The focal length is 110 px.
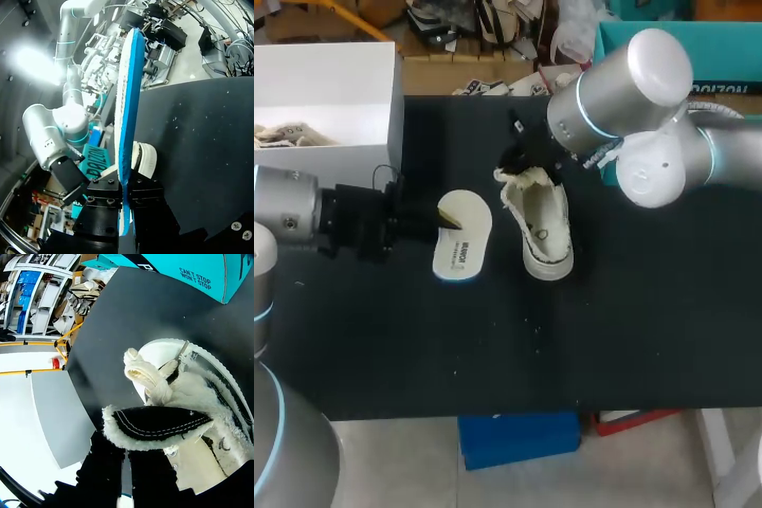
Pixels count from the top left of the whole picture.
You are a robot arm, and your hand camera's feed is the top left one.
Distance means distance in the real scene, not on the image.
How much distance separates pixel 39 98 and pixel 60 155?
4.334m

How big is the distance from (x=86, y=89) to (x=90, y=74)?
36.47 inches

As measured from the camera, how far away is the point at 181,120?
22.6 centimetres

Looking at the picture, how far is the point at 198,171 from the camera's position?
0.146 m

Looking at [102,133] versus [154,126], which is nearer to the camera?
[154,126]

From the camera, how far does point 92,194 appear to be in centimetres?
7.0

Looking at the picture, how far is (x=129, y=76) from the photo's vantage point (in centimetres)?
6.0

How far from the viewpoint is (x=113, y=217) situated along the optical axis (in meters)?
0.051

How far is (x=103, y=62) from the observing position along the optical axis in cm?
181.5

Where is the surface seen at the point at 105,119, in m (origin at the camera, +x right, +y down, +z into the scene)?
(-0.270, -0.091, 1.397)

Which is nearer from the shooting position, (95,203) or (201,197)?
(95,203)

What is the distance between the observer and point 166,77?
1.679 m

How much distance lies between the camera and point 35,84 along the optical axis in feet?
8.252

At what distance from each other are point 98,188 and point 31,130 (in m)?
0.266

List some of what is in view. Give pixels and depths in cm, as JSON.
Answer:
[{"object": "insole", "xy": [127, 95], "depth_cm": 6.4}]

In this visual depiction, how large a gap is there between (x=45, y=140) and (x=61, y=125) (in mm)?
76

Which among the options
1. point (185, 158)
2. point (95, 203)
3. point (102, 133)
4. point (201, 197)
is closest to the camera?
point (95, 203)

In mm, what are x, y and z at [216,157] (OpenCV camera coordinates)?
(136, 45, 125)
